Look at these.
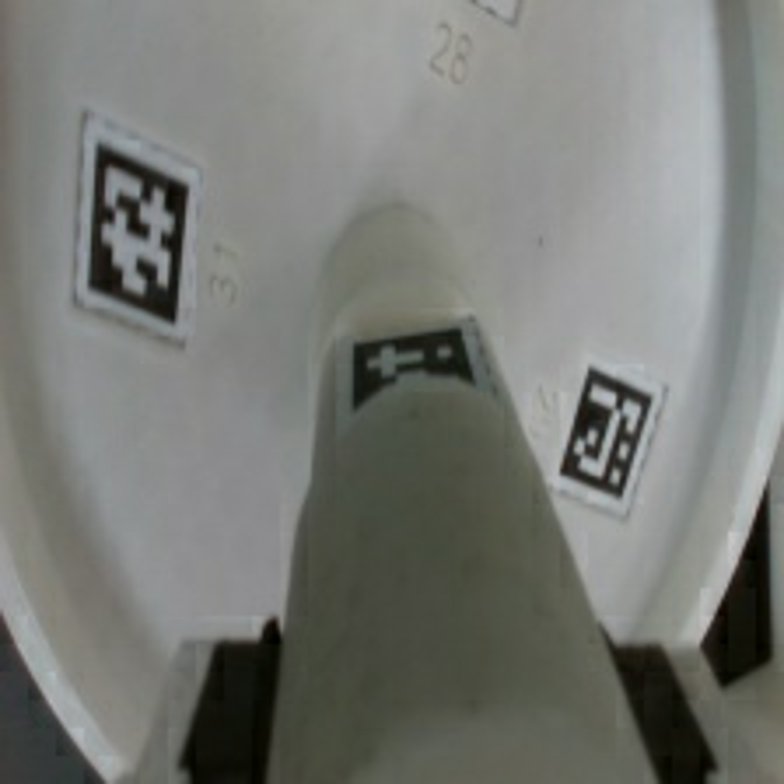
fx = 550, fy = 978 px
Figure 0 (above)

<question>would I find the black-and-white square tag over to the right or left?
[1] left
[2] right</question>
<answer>1</answer>
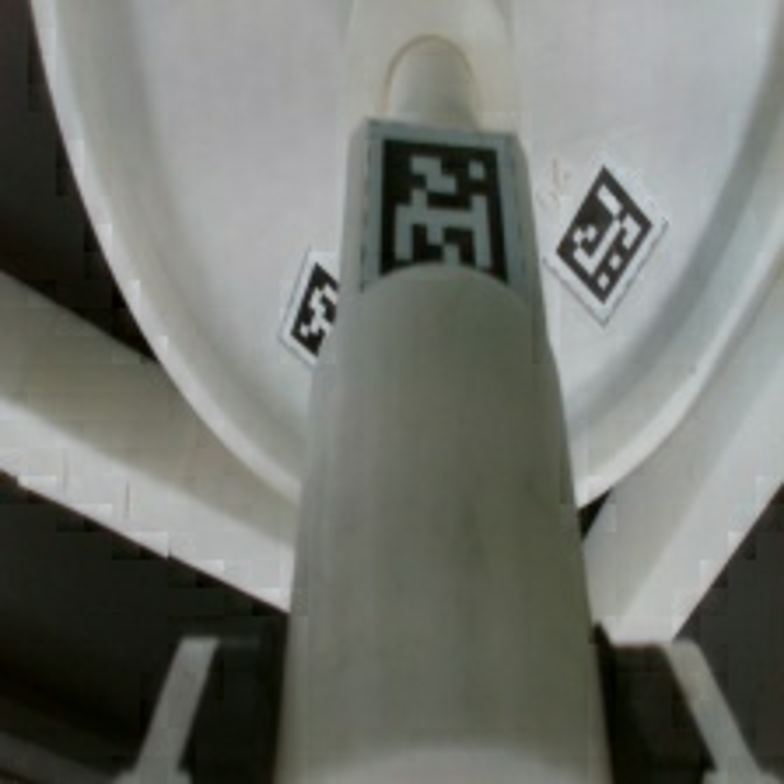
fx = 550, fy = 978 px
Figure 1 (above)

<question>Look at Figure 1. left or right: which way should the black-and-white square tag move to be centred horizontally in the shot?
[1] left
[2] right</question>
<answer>1</answer>
